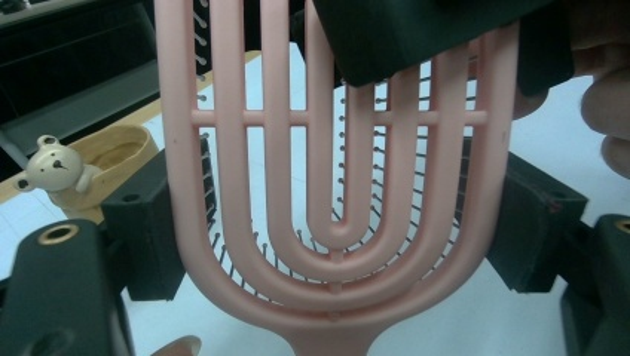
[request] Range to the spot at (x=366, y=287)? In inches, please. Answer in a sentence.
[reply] Measured from the camera, the spot at (x=366, y=287) is 2.9 inches away.
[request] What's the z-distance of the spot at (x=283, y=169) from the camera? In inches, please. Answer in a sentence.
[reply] The range from the camera to the spot at (x=283, y=169) is 2.6 inches.
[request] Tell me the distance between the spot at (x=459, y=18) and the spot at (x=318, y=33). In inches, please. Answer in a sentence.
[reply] The straight-line distance between the spot at (x=459, y=18) and the spot at (x=318, y=33) is 1.0 inches.
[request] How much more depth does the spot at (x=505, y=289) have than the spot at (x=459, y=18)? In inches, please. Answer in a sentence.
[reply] The range offset of the spot at (x=505, y=289) beyond the spot at (x=459, y=18) is 5.2 inches.
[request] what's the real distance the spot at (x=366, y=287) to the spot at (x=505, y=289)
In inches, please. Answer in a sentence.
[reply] The vector from the spot at (x=366, y=287) to the spot at (x=505, y=289) has a length of 6.3 inches.
